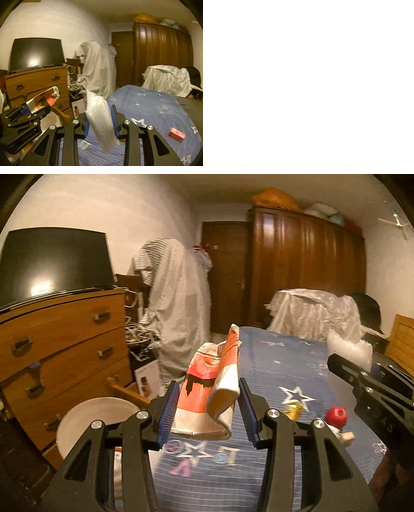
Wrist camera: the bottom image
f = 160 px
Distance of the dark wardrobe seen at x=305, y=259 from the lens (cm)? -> It's about 159.1cm away.
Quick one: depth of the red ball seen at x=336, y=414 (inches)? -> It's 11.9in away.
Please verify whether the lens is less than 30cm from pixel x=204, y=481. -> Yes
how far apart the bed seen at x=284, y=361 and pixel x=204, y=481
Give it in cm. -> 68.2cm or so.
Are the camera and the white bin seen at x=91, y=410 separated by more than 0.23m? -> Yes
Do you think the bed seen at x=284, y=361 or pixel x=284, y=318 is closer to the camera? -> The bed seen at x=284, y=361 is in front.
